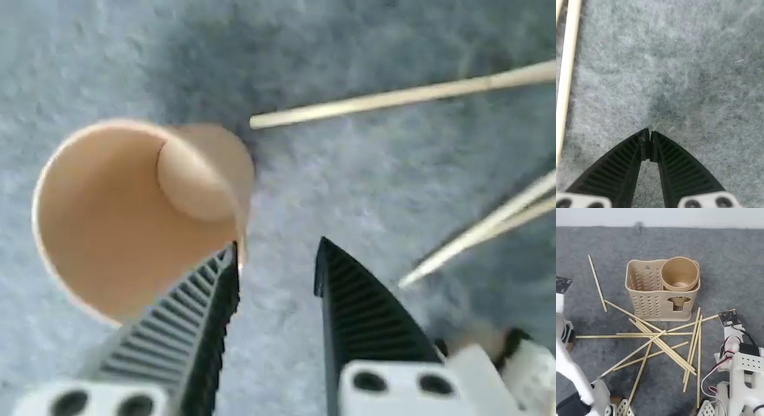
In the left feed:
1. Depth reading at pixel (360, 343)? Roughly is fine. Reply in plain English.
Relative to the camera, pixel (360, 343) sits at a depth of 0.09 m.
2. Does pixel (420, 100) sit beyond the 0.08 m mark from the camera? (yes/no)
Yes
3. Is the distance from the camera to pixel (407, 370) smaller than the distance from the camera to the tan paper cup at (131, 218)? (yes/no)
Yes
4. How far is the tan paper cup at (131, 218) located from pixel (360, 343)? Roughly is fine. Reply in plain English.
distance from the tan paper cup at (131, 218) to pixel (360, 343) is roughly 0.13 m
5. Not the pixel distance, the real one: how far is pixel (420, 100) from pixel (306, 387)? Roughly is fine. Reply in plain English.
Measured point to point, pixel (420, 100) and pixel (306, 387) are 0.18 m apart.
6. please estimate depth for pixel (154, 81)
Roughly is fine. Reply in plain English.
Pixel (154, 81) lies at roughly 0.20 m from the camera.
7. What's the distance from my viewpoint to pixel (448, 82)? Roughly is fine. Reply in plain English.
From the viewpoint of this photo, pixel (448, 82) is 0.18 m away.
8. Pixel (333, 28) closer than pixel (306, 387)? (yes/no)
Yes
